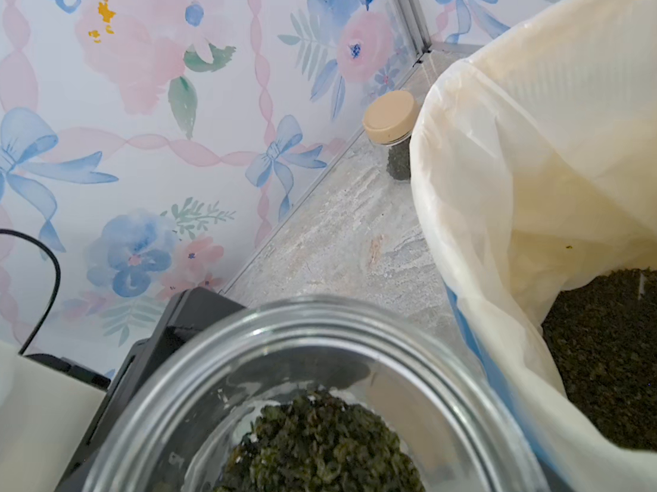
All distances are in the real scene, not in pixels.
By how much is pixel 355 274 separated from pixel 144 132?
1.255ft

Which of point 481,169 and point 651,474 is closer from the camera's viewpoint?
point 651,474

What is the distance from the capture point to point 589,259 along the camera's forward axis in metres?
0.392

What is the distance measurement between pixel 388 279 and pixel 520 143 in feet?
1.011

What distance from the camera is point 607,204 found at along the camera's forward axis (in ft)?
1.126

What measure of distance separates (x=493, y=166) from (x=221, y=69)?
507 millimetres

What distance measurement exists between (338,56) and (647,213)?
583 mm

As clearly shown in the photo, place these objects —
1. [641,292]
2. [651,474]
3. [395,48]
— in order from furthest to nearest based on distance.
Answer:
[395,48] → [641,292] → [651,474]

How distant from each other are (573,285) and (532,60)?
0.244 meters

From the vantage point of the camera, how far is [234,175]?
728 millimetres

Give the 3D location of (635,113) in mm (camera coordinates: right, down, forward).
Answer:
(228, -92, 298)

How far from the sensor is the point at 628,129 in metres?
0.305

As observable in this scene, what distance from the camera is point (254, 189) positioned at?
2.516 ft

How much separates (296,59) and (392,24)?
0.802 feet

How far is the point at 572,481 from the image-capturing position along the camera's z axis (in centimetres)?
17.4

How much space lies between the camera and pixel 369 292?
582mm

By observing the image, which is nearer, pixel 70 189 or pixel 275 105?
pixel 70 189

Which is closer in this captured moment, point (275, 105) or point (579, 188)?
point (579, 188)

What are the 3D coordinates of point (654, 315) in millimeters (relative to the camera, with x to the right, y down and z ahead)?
(307, 61, 386)

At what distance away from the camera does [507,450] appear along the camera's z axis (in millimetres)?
72

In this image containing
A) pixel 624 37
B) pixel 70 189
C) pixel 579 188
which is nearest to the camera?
pixel 624 37

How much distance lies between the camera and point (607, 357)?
378 mm

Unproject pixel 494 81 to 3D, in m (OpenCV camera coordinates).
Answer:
(0.110, -0.103, 0.265)
